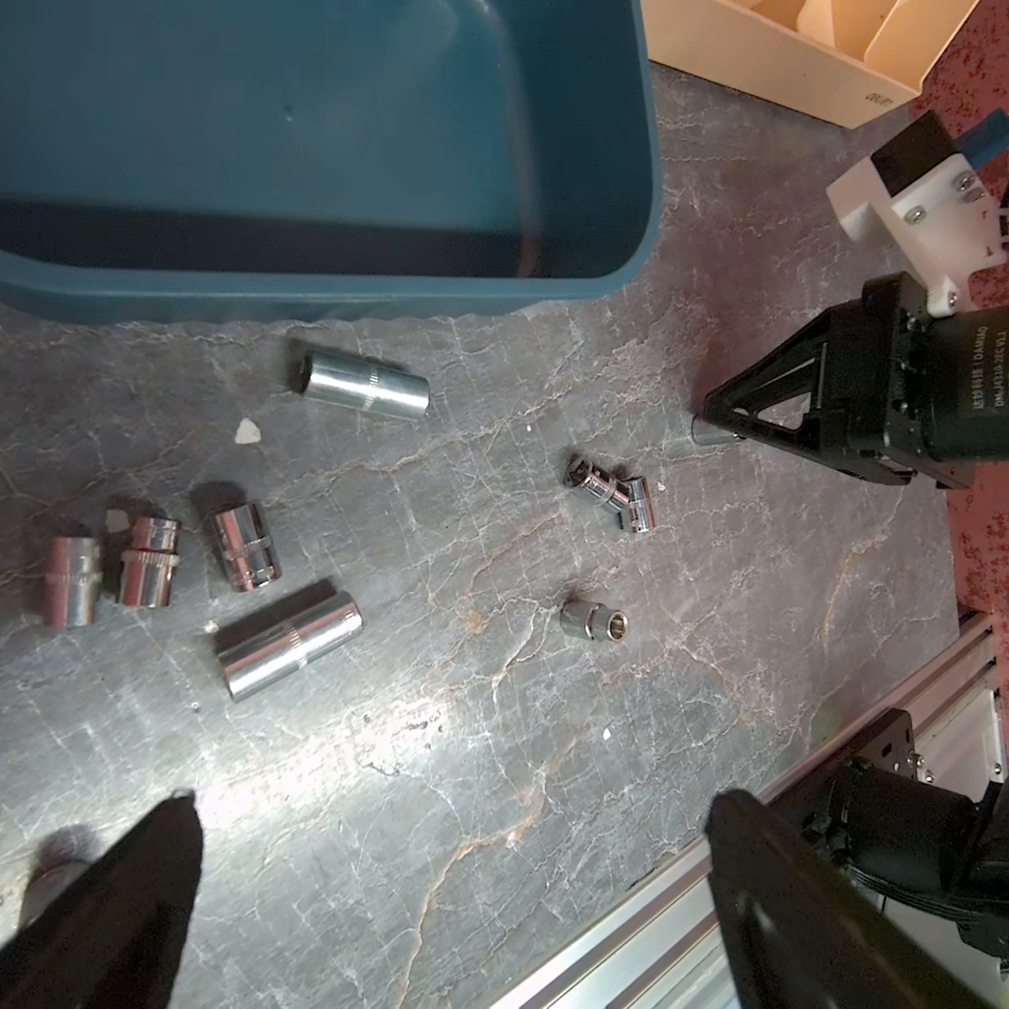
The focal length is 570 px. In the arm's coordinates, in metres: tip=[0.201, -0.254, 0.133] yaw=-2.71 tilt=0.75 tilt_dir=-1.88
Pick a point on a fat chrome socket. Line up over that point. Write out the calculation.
Fat chrome socket: at (149, 558)
Where the gripper would land: (278, 682)
Gap right in the picture ≈ -0.038 m
Gap up in the picture ≈ 0.039 m
Picture right, in the arm's axes = (cos(yaw), sin(yaw)) = (cos(-2.71), sin(-2.71)) = (-0.908, -0.418)
Picture up, in the arm's axes = (-sin(yaw), cos(yaw)) = (0.418, -0.908)
Move = gap right * picture right + gap up * picture up = -0.038 * (-0.908, -0.418) + 0.039 * (0.418, -0.908) = (0.051, -0.020) m
Target = tip + move = (0.201, -0.254) + (0.051, -0.020) = (0.252, -0.274) m
Distance to move = sqrt(0.051^2 + (-0.020)^2) = 0.055 m
Lined up before the move (within 0.02 m)? 0.055 >= 0.02, so no
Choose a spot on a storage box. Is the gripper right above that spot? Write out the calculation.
Storage box: at (731, 44)
Where the gripper would land: (278, 682)
Gap right in the picture ≈ 0.234 m
Gap up in the picture ≈ 0.295 m
Picture right, in the arm's axes = (cos(yaw), sin(yaw)) = (cos(-2.71), sin(-2.71)) = (-0.908, -0.418)
Picture up, in the arm's axes = (-sin(yaw), cos(yaw)) = (0.418, -0.908)
Move = gap right * picture right + gap up * picture up = 0.234 * (-0.908, -0.418) + 0.295 * (0.418, -0.908) = (-0.089, -0.366) m
Target = tip + move = (0.201, -0.254) + (-0.089, -0.366) = (0.112, -0.620) m
Distance to move = sqrt((-0.089)^2 + (-0.366)^2) = 0.377 m
Lined up (within 0.02 m)? 0.377 >= 0.02, so no
